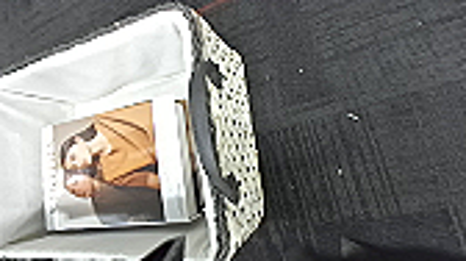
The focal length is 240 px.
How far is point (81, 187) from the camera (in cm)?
37.6
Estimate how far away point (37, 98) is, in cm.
43.1
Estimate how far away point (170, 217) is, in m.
0.317
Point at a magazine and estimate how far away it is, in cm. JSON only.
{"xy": [117, 159], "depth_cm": 35.4}
